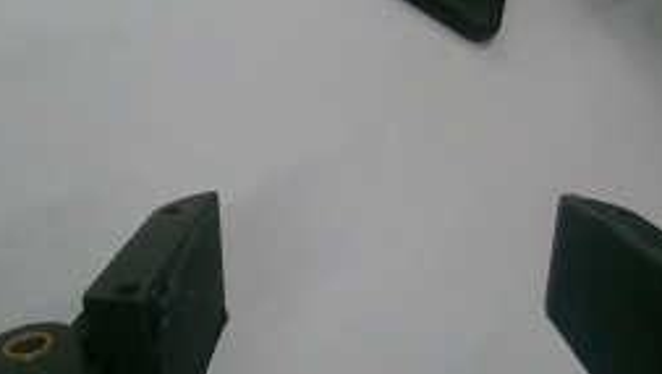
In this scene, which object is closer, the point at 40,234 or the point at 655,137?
the point at 40,234

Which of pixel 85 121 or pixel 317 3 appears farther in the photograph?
pixel 317 3

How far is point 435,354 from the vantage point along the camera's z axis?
0.579 feet

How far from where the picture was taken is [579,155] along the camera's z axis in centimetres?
26.1

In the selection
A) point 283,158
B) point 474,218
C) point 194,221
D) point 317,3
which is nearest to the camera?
point 194,221

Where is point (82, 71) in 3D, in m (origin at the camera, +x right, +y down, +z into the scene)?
(-0.076, -0.035, 0.175)

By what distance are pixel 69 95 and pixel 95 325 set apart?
119mm

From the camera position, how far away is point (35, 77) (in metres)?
0.167

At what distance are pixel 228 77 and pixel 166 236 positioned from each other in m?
0.121

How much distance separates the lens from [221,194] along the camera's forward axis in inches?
6.82

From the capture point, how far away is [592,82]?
0.297 m

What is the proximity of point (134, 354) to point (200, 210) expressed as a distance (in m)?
0.031

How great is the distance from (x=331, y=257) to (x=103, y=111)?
82mm

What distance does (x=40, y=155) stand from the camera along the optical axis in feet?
0.511

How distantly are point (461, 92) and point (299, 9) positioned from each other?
0.077 m

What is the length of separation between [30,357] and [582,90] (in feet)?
0.933

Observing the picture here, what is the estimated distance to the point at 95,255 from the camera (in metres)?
0.148

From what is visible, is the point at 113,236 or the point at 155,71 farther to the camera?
the point at 155,71

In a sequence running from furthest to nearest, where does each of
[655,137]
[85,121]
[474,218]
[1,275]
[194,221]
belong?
[655,137], [474,218], [85,121], [1,275], [194,221]

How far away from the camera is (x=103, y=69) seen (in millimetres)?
178

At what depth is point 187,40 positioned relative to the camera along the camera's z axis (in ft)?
0.650

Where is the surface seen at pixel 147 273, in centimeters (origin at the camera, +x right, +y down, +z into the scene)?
(-2.4, 1.1, 7.4)

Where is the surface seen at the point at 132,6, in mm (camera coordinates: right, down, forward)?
(-67, -61, 195)
